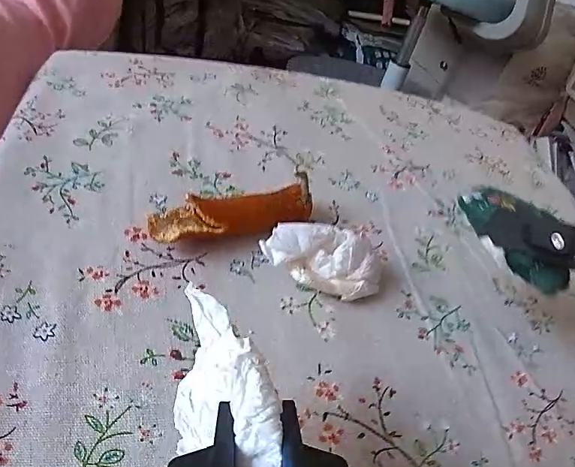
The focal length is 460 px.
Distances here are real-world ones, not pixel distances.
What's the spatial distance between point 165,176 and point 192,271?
approximately 7.1 cm

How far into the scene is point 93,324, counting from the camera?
approximately 17.1 cm

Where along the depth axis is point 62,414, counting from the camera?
approximately 14.0 cm

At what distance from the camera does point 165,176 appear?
approximately 25.3 cm

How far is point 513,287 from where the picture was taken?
approximately 27.4 cm

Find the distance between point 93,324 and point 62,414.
approximately 4.1 cm

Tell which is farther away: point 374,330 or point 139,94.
point 139,94

